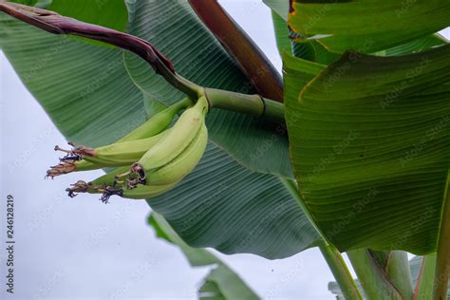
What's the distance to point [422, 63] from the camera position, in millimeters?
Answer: About 1325 millimeters from the camera.
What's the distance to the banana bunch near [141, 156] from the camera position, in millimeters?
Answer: About 1233 millimeters from the camera.
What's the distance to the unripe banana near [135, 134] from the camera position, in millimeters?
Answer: About 1289 millimeters from the camera.
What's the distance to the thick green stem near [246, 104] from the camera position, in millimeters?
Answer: About 1417 millimeters from the camera.
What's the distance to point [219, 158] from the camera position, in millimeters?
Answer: About 2003 millimeters from the camera.
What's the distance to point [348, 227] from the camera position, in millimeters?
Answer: About 1620 millimeters from the camera.
